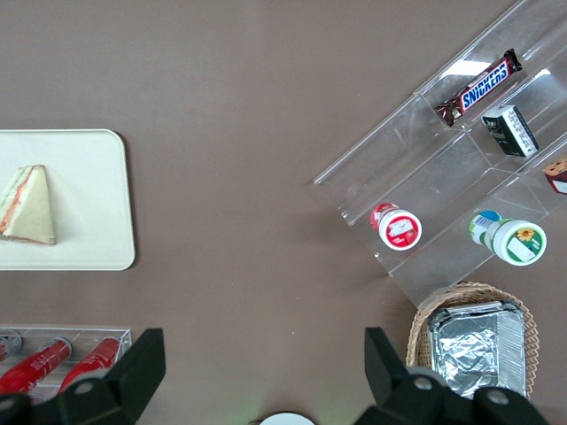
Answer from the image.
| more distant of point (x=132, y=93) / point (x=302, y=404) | Point (x=302, y=404) |
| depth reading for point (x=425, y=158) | 23 inches |
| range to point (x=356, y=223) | 24 inches |
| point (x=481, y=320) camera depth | 22 inches |
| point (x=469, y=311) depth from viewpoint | 22 inches |
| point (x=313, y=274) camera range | 25 inches |
